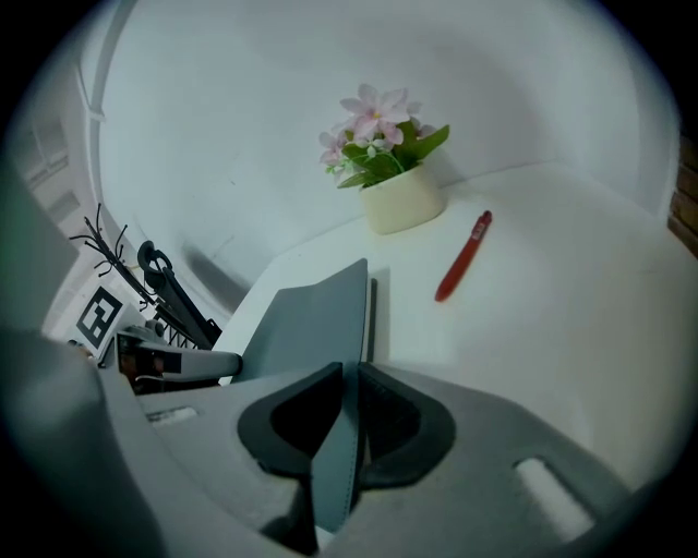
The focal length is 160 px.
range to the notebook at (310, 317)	160 mm
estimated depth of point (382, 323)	149 mm
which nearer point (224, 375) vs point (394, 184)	Point (224, 375)
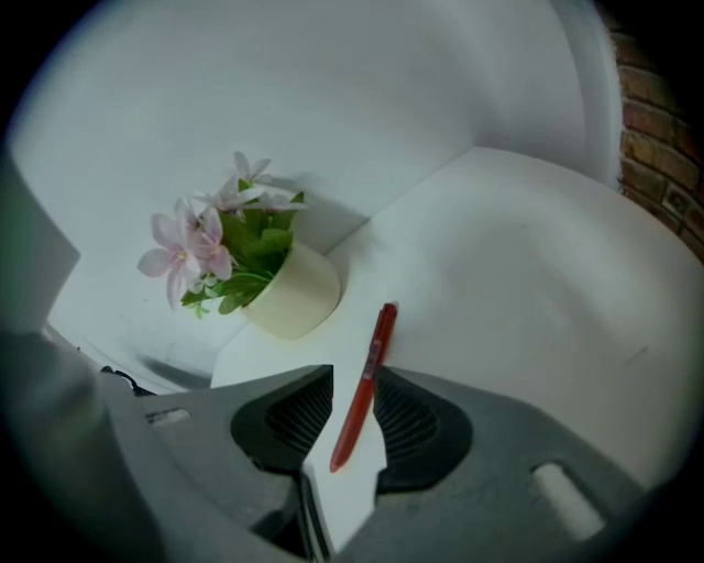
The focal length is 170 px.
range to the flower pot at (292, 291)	177 mm
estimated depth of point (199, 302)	134 mm
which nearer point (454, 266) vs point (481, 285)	Point (481, 285)
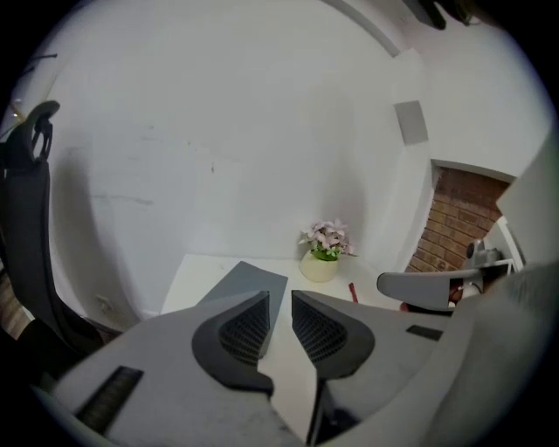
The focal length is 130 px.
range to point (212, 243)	383 mm
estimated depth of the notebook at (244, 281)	331 mm
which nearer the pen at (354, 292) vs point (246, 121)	Point (246, 121)
